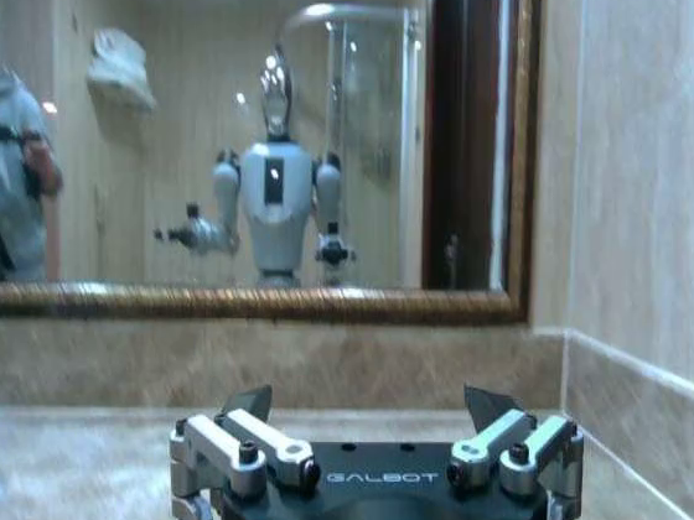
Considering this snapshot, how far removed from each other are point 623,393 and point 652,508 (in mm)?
138

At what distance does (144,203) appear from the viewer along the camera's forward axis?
152.8 centimetres

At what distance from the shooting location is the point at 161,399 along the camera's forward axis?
0.688 m

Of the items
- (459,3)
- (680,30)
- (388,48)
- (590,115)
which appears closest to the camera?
(680,30)

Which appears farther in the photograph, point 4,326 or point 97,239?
point 97,239

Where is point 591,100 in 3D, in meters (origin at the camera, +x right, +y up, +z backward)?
(0.457, 0.223, -0.748)

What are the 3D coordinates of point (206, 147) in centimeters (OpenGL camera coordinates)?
(-54.3, 32.3, -155.1)

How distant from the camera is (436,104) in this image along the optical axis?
1427 mm

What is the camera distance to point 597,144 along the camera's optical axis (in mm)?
735

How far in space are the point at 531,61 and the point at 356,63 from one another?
1229 mm

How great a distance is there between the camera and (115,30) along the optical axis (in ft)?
6.332

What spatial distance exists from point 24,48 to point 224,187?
961mm

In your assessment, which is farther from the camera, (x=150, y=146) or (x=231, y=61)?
(x=231, y=61)

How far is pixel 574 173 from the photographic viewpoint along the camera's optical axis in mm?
795

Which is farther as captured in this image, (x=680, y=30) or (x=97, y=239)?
(x=97, y=239)

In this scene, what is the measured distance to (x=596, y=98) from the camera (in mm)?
737

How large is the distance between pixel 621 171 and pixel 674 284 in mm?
175

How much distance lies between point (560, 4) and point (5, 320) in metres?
1.099

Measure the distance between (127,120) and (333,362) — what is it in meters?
1.288

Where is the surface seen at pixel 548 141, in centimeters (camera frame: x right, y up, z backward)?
(40.0, 17.6, -79.8)

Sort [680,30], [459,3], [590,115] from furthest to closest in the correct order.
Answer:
[459,3]
[590,115]
[680,30]

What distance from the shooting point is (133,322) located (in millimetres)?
687

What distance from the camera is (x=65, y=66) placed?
1615 mm
